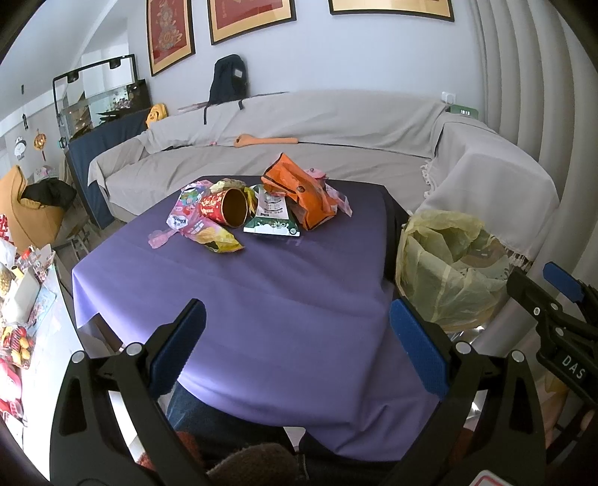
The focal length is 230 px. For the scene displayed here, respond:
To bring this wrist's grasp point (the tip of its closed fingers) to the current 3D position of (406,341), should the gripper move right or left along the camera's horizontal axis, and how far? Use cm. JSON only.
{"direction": "right", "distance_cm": 5.0}

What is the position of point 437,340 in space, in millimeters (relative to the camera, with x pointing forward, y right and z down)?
(69, 54, 39)

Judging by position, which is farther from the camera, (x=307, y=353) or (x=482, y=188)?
(x=482, y=188)

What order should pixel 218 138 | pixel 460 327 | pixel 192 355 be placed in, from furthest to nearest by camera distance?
1. pixel 218 138
2. pixel 460 327
3. pixel 192 355

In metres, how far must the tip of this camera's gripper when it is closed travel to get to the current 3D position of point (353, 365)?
0.120

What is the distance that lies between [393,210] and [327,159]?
424 mm

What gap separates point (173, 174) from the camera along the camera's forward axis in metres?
0.999

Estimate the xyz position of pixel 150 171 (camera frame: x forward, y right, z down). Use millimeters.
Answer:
(1109, -859, -394)

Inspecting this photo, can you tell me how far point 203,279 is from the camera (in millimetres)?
306

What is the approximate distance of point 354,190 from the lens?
0.521 m

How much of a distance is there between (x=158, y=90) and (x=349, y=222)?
2.397 meters

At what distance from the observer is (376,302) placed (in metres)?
0.252

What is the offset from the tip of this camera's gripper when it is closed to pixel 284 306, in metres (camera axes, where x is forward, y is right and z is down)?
(0.130, -0.014, 0.044)

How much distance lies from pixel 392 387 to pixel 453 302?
16.4 cm

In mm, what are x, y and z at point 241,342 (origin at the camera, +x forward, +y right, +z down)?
(222, -59, 111)

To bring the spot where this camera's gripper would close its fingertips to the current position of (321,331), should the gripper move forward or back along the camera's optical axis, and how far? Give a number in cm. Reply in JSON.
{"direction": "forward", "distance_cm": 9.8}

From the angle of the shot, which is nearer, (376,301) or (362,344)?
(362,344)

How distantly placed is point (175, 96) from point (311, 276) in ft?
7.208

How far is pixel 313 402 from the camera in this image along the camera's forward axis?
0.166 metres

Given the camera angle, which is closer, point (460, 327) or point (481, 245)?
point (460, 327)

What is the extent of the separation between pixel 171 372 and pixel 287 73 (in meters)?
1.551

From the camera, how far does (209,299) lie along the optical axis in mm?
274

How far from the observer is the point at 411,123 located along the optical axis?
0.849 metres

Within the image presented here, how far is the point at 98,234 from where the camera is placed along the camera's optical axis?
1.503m

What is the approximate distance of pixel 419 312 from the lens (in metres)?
0.304

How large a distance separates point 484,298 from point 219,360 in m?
0.355

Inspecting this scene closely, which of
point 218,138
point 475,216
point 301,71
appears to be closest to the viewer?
point 475,216
